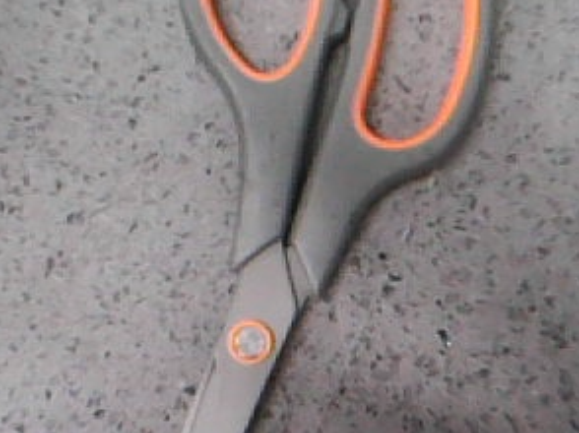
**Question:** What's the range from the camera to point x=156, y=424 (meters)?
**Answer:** Approx. 0.226 meters

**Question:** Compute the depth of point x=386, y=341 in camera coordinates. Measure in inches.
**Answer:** Approx. 9.1 inches

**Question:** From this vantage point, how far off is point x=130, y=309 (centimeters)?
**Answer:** Approx. 23.1 centimeters

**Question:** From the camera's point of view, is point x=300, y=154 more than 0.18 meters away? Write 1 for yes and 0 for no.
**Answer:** 1

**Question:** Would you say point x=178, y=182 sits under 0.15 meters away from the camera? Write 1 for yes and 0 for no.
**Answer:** 0

